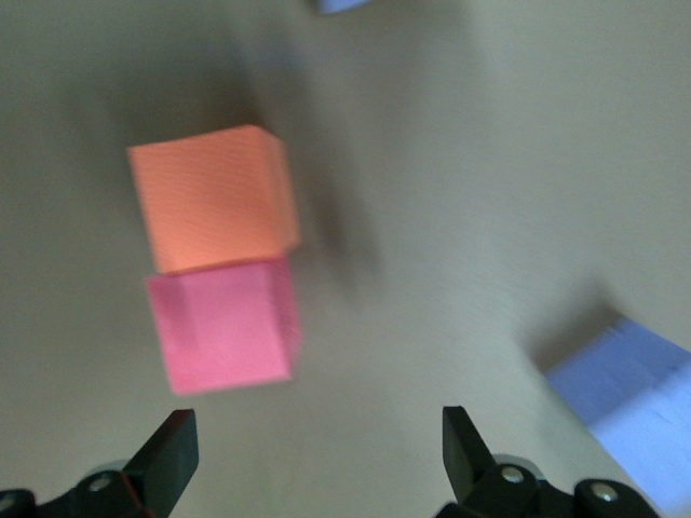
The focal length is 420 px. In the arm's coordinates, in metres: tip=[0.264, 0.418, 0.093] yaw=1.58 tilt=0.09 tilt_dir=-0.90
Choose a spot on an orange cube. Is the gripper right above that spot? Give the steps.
Orange cube: pixel (211, 198)
Going straight down, the gripper lands at: (339, 330)
Error right in the picture ≈ -0.050 m
Error up in the picture ≈ 0.083 m
Picture right, in the arm's axes = (cos(yaw), sin(yaw)) = (cos(1.58), sin(1.58)) = (-0.009, 1.000)
Picture up, in the arm's axes = (-sin(yaw), cos(yaw)) = (-1.000, -0.009)
Move = error right × picture right + error up × picture up = -0.050 × (-0.009, 1.000) + 0.083 × (-1.000, -0.009) = (-0.083, -0.051) m
New position = tip + move = (0.264, 0.418) + (-0.083, -0.051) = (0.181, 0.367) m
Distance to move = √((-0.083)² + (-0.051)²) = 0.097 m
Lined up (within 0.02 m)? 0.097 ≥ 0.02, so no
